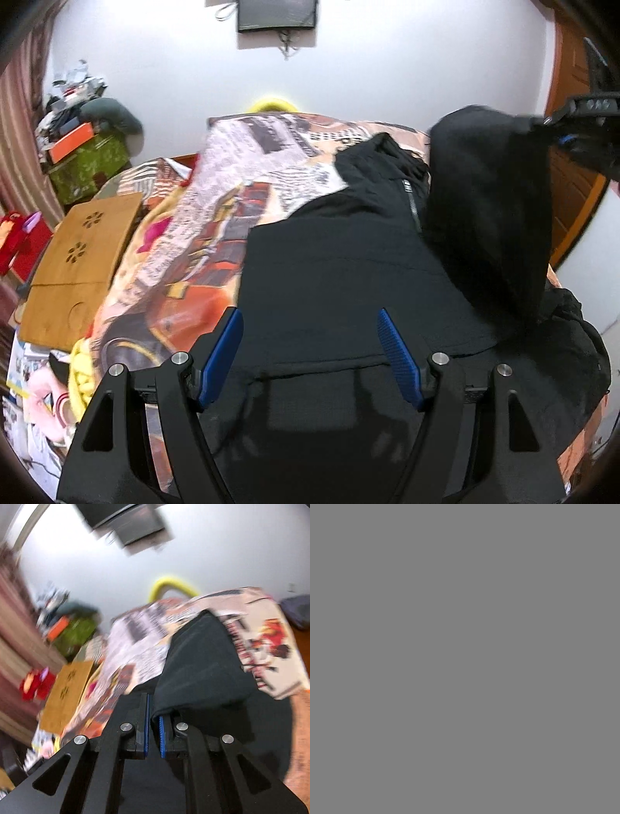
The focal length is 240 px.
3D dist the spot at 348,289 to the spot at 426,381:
7.9 inches.
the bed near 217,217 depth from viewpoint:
16.1 inches.
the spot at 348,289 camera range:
10.4 inches.
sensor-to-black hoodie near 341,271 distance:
11.1 inches.
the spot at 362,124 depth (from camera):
23.4 inches.
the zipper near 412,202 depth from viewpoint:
14.7 inches.
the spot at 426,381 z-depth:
2.5 inches.
